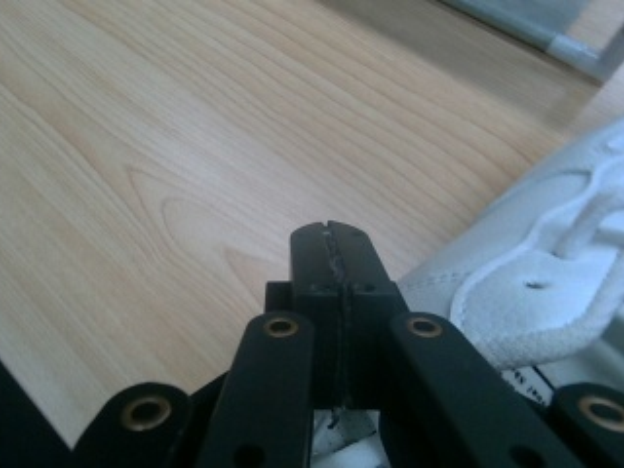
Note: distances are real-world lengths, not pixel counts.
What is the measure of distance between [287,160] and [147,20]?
140 millimetres

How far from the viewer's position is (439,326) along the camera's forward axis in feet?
0.240

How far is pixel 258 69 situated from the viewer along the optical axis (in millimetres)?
243

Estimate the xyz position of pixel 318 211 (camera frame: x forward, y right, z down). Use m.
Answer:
(0.207, 0.003, -0.011)

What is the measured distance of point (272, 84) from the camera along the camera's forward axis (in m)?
0.238

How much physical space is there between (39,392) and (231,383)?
0.533 ft

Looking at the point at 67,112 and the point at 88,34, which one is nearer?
the point at 67,112

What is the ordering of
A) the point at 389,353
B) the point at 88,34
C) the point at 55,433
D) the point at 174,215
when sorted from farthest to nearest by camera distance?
the point at 88,34, the point at 174,215, the point at 55,433, the point at 389,353

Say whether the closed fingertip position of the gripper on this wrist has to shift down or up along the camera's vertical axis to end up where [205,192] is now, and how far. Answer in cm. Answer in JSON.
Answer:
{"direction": "up", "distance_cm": 2.7}

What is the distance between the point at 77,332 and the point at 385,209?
0.500 ft

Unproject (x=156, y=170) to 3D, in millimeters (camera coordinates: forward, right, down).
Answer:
(216, -81, -33)

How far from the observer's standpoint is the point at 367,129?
0.739 ft

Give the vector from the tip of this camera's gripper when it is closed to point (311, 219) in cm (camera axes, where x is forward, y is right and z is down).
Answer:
(9.2, -0.4, -1.3)

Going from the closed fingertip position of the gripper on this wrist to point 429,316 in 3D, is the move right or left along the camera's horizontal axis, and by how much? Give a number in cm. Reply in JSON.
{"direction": "right", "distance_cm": 1.8}

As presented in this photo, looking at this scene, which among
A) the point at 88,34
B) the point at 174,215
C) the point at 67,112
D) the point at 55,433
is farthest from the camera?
the point at 88,34

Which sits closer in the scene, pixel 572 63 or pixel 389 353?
pixel 389 353

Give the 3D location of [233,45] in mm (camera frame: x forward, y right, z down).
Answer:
(250, -47, -112)

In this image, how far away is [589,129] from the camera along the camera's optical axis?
0.736 feet

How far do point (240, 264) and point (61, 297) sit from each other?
8.5 centimetres

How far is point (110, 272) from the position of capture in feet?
0.638

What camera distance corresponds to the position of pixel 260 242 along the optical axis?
200 millimetres

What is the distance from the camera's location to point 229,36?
25.3 centimetres

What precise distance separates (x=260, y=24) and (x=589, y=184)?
20.2cm

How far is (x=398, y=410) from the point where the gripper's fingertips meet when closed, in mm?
49

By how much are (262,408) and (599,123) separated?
24.5 cm

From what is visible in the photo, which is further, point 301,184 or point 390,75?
point 390,75

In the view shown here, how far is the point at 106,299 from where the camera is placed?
7.46 inches
